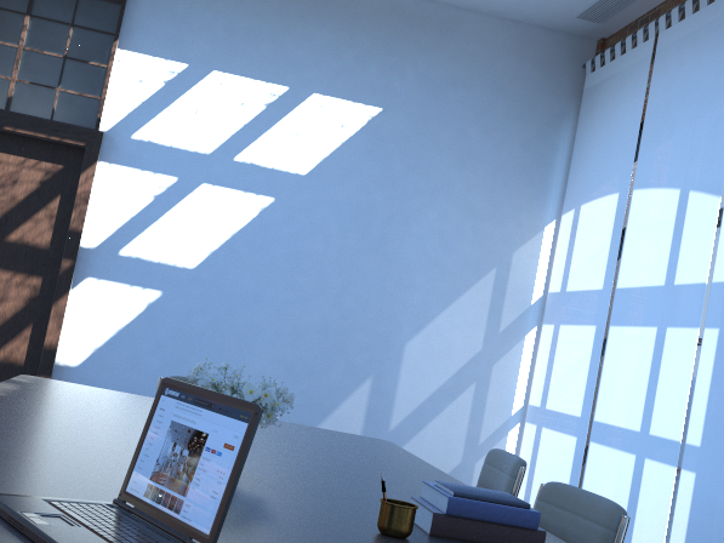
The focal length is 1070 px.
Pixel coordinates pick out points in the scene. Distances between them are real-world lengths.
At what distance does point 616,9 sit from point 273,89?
2.58m

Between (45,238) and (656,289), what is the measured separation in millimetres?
4315

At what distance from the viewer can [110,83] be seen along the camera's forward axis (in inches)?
311

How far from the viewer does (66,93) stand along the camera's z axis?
779 cm

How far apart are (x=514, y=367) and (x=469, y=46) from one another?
8.29ft

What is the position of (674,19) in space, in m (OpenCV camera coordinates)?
(2.02, -1.63, 6.96)

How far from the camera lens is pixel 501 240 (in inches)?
329

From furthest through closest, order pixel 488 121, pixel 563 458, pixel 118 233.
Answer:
pixel 488 121
pixel 118 233
pixel 563 458

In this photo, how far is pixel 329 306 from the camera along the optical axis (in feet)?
26.6

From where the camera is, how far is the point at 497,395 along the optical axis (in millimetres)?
8310

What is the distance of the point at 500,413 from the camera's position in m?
8.31

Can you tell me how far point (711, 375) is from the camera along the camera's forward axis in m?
5.62

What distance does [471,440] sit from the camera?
27.1 feet

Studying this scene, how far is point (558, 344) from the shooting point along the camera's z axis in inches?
310

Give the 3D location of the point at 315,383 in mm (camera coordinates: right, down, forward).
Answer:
(-346, 840, 8066)

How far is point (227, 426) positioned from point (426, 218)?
642cm

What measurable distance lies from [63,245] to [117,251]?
0.39 metres

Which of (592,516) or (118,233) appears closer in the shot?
(592,516)

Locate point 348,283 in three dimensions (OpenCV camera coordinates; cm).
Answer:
(-10, 9, 814)

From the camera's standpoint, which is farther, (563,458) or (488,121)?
(488,121)

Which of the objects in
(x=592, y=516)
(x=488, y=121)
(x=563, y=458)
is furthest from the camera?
(x=488, y=121)

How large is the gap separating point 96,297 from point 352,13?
2.89 m

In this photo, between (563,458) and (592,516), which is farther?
(563,458)
